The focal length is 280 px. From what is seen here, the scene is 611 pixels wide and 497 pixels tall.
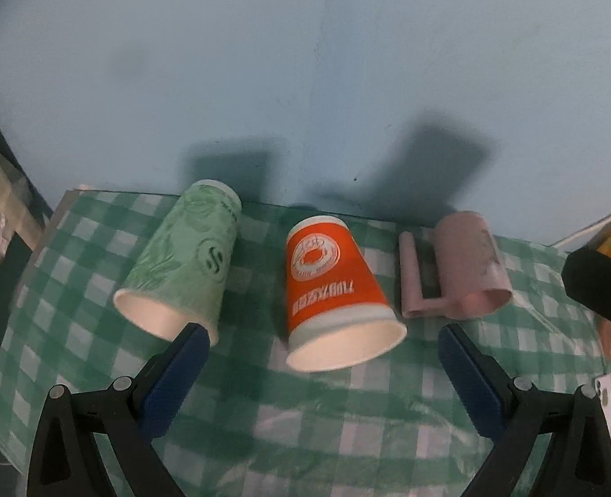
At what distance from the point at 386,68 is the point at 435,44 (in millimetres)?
45

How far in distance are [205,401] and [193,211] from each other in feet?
0.51

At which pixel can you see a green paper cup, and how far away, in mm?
(185, 261), 177 mm

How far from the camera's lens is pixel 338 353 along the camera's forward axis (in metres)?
0.22

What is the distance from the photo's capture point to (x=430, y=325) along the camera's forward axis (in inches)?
9.73

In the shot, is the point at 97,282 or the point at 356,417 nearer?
the point at 356,417

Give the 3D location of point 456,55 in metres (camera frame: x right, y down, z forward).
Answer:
(0.113, -0.149, 0.149)

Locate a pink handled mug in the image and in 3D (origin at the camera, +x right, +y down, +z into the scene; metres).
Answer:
[466, 274], at (0.141, 0.024, 0.213)

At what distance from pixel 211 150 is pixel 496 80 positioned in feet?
0.90

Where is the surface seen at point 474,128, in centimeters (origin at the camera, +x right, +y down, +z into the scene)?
(15.5, -11.1, 20.2)

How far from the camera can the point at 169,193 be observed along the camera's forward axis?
1.005ft

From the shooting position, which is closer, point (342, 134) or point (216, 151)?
point (342, 134)

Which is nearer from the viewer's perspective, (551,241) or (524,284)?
(524,284)

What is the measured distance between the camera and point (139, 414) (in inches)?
2.23

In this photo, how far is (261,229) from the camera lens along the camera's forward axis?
0.29 m

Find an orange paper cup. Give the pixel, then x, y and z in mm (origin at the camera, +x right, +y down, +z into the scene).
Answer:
[332, 292], at (17, 28, 176)

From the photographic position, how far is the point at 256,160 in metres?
0.27

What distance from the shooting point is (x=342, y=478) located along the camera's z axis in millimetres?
164

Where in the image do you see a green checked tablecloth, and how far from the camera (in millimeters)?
[324, 435], 185 millimeters

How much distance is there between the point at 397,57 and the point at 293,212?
193 millimetres

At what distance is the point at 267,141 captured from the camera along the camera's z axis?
9.63 inches
